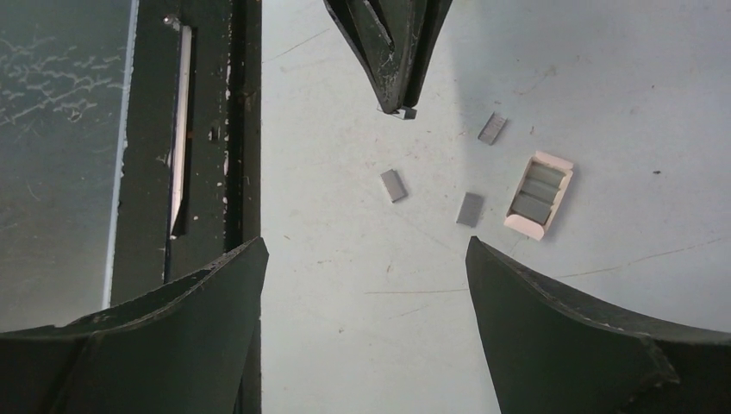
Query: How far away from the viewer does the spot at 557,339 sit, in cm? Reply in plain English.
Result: The spot at 557,339 has a depth from the camera of 7.8 cm.
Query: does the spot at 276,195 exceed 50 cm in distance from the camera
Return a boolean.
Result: false
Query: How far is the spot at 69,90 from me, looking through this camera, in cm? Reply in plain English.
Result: From the lens, the spot at 69,90 is about 41.9 cm away.
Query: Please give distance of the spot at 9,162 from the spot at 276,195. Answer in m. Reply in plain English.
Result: The distance from the spot at 9,162 to the spot at 276,195 is 0.328 m.
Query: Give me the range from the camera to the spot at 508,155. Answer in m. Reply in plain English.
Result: Looking through the camera, the spot at 508,155 is about 0.305 m away.
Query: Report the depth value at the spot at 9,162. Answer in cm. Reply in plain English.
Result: From the viewpoint of this photo, the spot at 9,162 is 41.3 cm away.
